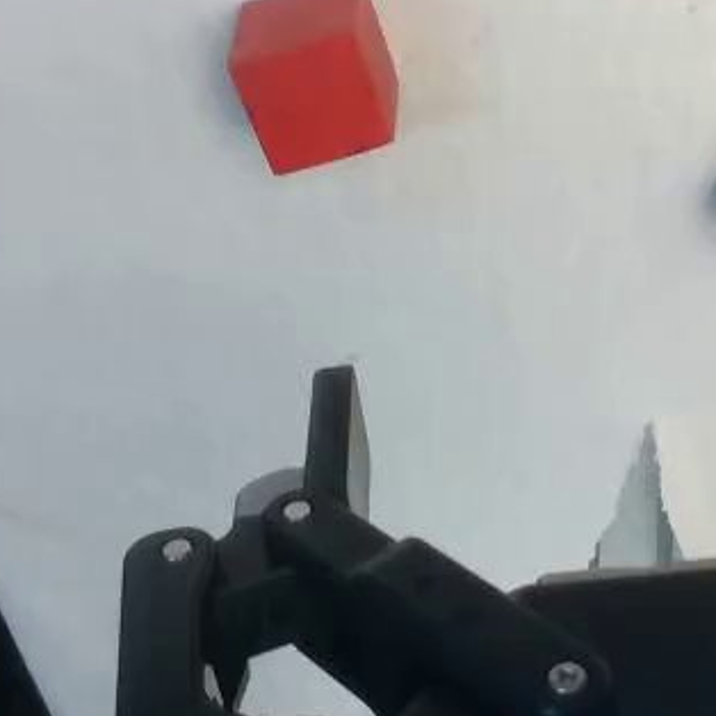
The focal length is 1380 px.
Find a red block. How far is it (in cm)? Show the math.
Location: (311, 69)
Endpoints: (241, 97), (386, 50)
Apparent span = sqrt((386 - 241)**2 + (97 - 50)**2) = 152 px
Actual span ~ 5.9 cm
Distance from the camera = focal length * actual span / apparent span = 1380 * 5.9 / 152 = 53.6 cm
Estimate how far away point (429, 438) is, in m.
0.703
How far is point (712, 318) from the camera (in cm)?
64.2
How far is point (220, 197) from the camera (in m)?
0.604
